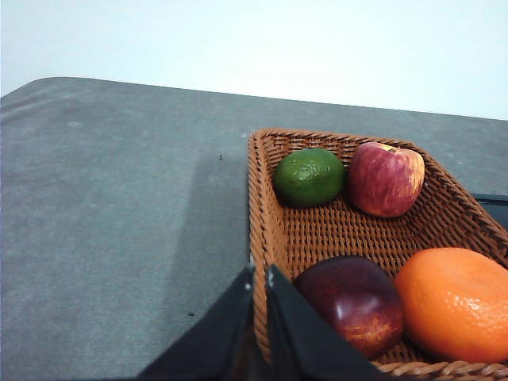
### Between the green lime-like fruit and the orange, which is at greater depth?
the green lime-like fruit

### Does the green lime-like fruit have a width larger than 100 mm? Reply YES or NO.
NO

